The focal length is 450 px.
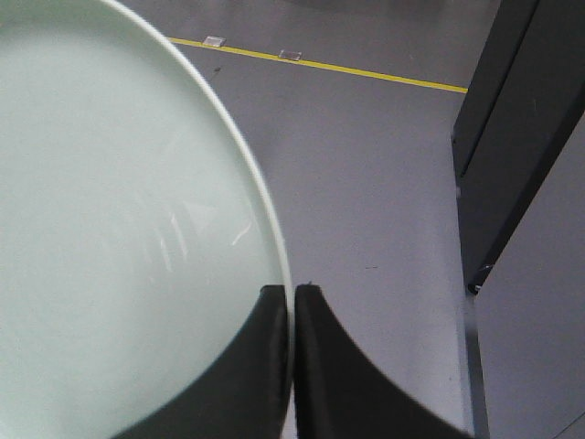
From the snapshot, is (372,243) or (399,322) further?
(372,243)

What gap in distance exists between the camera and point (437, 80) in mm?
2427

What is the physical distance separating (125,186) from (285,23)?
2935 millimetres

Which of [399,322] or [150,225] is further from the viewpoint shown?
[399,322]

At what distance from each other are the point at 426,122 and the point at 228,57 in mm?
1119

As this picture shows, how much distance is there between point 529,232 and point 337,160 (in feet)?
3.12

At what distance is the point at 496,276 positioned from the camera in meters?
1.12

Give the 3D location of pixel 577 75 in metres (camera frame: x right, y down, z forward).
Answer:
(0.580, -0.261, 0.918)

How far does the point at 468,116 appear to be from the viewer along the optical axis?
69.42 inches

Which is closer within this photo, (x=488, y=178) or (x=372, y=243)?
(x=488, y=178)

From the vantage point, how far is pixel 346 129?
2010 millimetres

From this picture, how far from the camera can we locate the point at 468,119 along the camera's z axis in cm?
175.4

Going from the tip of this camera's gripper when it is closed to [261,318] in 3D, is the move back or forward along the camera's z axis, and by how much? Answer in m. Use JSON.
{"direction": "back", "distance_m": 0.024}

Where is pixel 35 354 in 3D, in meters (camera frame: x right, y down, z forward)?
(-0.087, 0.051, 0.154)

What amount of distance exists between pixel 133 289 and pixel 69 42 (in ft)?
0.26

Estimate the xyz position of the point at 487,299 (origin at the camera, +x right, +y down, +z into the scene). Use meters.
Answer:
(0.502, 0.244, 1.154)

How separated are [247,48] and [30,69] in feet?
8.39

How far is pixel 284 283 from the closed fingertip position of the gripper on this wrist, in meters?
0.01

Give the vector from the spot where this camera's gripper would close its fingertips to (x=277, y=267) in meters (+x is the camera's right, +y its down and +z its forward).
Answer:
(-0.004, -0.011, 0.012)

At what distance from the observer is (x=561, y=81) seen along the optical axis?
989 millimetres

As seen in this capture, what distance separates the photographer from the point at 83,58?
14.0 centimetres

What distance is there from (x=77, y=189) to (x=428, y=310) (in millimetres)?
1304

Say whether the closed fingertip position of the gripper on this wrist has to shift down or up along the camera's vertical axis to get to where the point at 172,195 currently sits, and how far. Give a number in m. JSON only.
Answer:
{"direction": "up", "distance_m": 0.033}

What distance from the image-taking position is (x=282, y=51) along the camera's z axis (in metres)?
2.55

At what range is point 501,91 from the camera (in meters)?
1.46

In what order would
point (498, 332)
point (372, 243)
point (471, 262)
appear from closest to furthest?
point (498, 332), point (471, 262), point (372, 243)

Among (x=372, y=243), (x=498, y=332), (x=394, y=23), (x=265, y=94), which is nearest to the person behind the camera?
(x=498, y=332)
